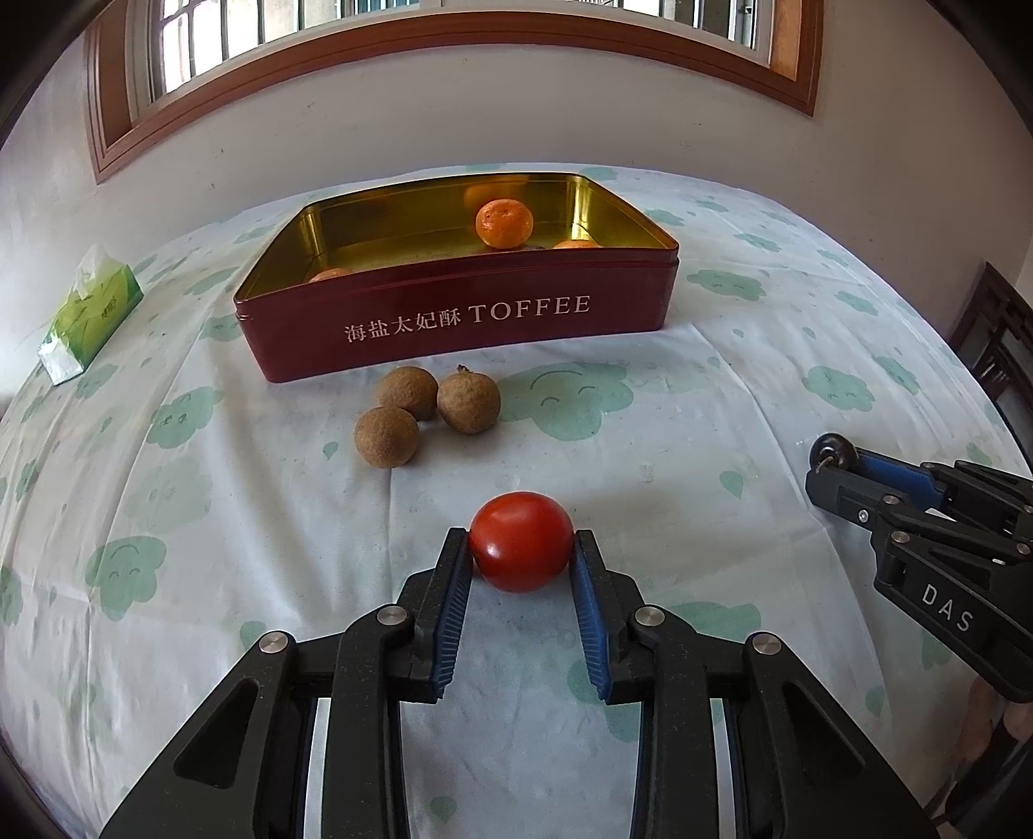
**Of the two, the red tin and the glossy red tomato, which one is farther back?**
The red tin is further away.

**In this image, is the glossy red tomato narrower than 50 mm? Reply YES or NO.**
YES

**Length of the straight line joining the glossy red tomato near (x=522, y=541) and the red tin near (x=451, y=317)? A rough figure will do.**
Around 120 mm.

